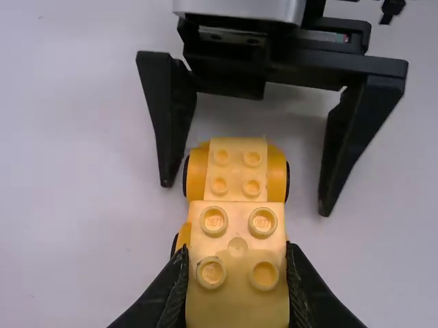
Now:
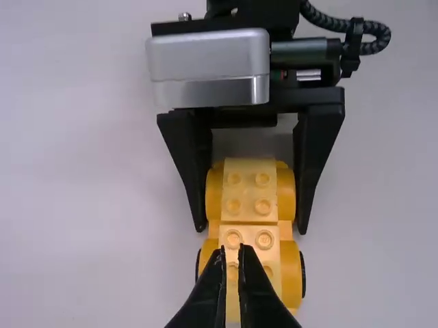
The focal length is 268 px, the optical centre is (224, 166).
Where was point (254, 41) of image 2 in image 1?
out of view
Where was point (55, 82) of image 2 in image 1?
[35, 40]
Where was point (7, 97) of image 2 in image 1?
out of view
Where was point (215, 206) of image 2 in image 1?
[199, 183]
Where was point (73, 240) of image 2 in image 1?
[38, 210]
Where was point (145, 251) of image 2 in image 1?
[118, 228]
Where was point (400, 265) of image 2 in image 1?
[391, 264]
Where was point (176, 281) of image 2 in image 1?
[149, 263]
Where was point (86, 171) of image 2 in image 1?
[61, 138]
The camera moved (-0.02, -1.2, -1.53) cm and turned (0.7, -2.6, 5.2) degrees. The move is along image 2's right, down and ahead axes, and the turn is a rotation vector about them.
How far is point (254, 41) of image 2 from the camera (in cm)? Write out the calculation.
Same point in image 1: out of view, so can't triangulate
Estimated depth: about 8.3 cm
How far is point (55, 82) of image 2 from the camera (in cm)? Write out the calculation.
Same point in image 1: (35, 40)
Lens distortion: small
Without the rotation = (35, 40) rotated by (-0.7, 2.6, -5.2) degrees = (44, 64)
Shift in y = 64 - 82 = -18 px
Pixels from centre = 64 - 166 = -102 px
Depth = (focal length * move down - pixels from centre * move ahead) / shift = (268 * (-1.2) - (-102) * (-1.53)) / (-18) = (-321.6 - 156.06) / (-18) = -477.66 / (-18) = 26.5 cm
